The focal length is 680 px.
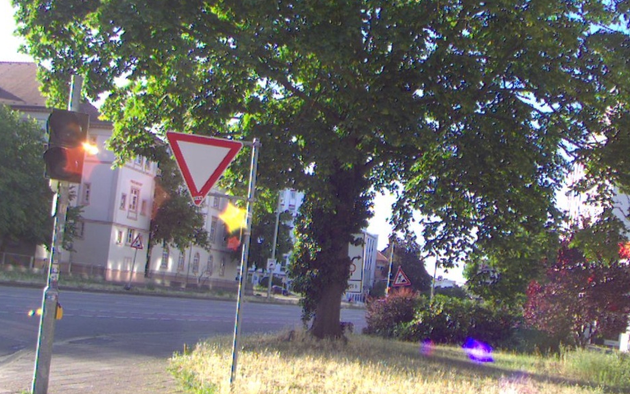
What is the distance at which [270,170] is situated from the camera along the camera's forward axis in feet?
31.9

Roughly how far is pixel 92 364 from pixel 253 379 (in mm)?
2838

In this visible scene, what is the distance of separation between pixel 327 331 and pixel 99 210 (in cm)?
4696

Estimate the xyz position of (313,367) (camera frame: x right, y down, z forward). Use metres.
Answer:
(-0.03, 2.66, 10.74)

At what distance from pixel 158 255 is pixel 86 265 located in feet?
48.8

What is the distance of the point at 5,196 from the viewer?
4566 cm

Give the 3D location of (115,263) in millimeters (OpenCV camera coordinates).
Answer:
(-17185, 5529, 58576)

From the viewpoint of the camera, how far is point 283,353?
1278cm

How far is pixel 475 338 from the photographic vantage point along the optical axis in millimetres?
20801

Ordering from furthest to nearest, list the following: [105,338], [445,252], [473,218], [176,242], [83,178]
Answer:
[176,242] → [105,338] → [473,218] → [445,252] → [83,178]

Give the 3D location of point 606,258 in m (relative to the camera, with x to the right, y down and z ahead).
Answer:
(5.87, 1.19, 13.51)

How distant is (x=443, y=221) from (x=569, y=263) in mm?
5563

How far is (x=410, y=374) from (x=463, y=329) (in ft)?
34.8

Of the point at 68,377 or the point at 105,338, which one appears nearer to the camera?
the point at 68,377

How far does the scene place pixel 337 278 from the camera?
51.9 ft

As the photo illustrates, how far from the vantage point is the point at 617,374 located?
1388cm

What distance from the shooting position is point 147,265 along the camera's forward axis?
65332mm

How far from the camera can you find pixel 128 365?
10527mm

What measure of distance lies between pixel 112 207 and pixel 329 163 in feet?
171

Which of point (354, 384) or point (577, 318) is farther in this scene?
point (577, 318)

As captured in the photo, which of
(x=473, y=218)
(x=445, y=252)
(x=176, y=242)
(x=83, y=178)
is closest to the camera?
(x=83, y=178)

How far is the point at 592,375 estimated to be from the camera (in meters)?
14.3
